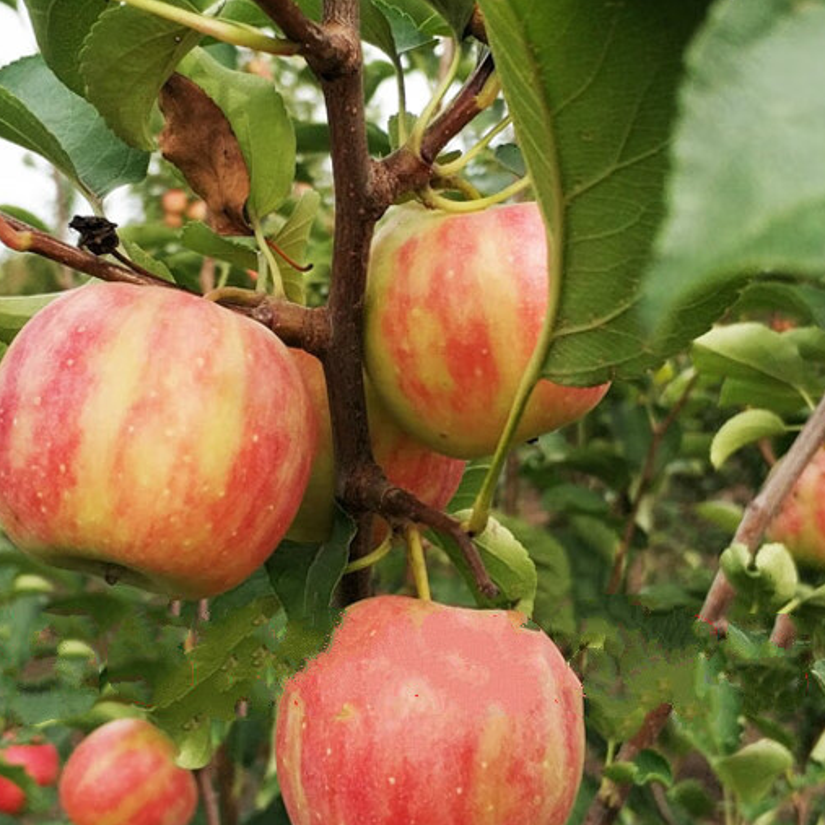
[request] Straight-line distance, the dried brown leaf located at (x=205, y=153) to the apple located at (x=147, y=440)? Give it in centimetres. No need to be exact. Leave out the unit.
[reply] 9
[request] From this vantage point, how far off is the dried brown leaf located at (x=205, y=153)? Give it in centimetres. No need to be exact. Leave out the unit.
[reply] 41
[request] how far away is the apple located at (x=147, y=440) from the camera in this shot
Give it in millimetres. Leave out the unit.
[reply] 360
